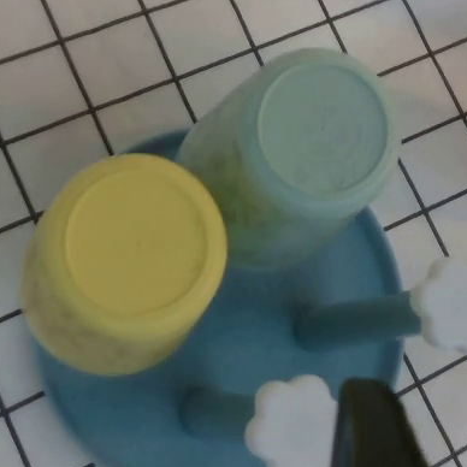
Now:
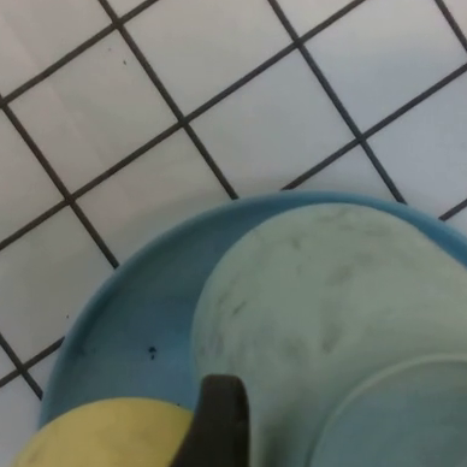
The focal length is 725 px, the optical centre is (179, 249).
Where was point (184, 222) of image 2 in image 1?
[167, 136]
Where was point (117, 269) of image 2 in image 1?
[113, 155]
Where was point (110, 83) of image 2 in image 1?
[132, 45]
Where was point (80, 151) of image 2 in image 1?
[105, 81]
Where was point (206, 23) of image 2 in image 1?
[200, 24]
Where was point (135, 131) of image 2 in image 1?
[143, 78]
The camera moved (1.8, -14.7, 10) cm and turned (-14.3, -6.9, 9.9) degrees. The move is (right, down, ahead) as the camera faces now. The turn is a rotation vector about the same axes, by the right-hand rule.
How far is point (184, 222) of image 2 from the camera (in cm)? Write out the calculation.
Same point in image 1: (167, 136)
Lens distortion: small
Corrected for the turn = (167, 136) rotated by (14.3, 6.9, -9.9) degrees = (220, -65)
Disparity in y = -65 - 222 = -287 px
Pixels from centre = -65 - 249 = -314 px
Depth = (focal length * move down - pixels from centre * move ahead) / disparity = (725 * (-14.7) - (-314) * 10) / (-287) = (-10657.5 - (-3140)) / (-287) = -7517.5 / (-287) = 26.2 cm
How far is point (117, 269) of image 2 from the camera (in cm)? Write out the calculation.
Same point in image 1: (113, 155)
Lens distortion: small
Corrected for the turn = (113, 155) rotated by (14.3, 6.9, -9.9) degrees = (167, -31)
Disparity in y = -31 - 269 = -300 px
Pixels from centre = -31 - 249 = -280 px
Depth = (focal length * move down - pixels from centre * move ahead) / disparity = (725 * (-14.7) - (-280) * 10) / (-300) = (-10657.5 - (-2800)) / (-300) = -7857.5 / (-300) = 26.2 cm
